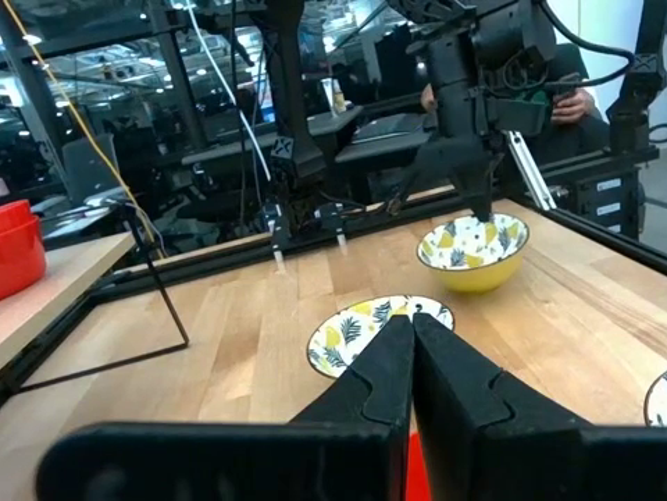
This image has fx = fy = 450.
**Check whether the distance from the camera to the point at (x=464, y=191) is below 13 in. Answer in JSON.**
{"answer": false}

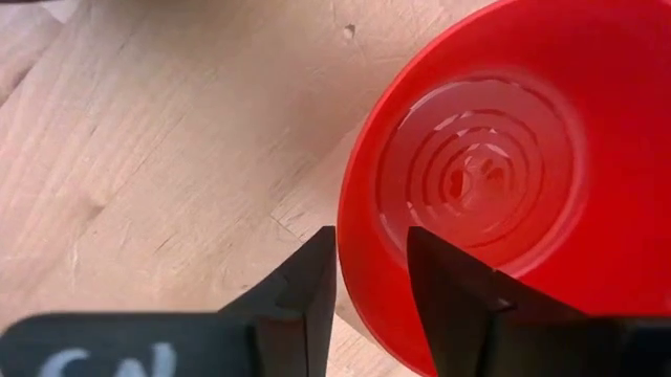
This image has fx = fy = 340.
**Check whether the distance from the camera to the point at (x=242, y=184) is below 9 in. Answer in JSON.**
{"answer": true}

